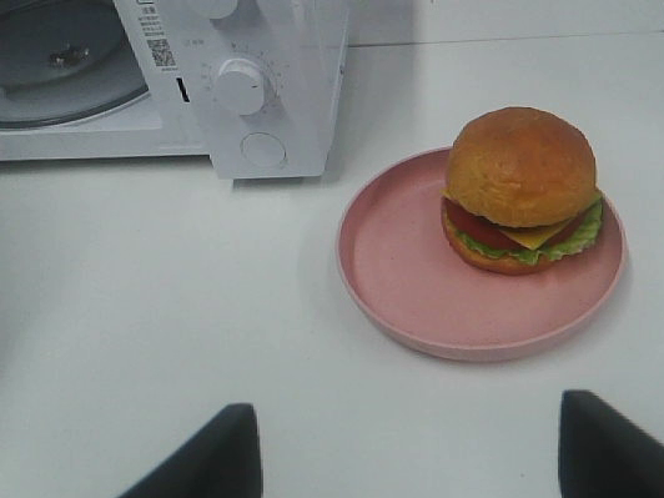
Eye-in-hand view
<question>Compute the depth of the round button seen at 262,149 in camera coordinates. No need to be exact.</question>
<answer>51 centimeters</answer>
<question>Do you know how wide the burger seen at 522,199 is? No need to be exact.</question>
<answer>10 centimeters</answer>
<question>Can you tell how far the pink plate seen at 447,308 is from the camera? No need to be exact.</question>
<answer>45 centimeters</answer>
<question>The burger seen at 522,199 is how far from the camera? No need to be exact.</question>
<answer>41 centimeters</answer>
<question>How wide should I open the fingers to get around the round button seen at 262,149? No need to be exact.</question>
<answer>4 centimeters</answer>
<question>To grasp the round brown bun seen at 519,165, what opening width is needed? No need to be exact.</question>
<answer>10 centimeters</answer>
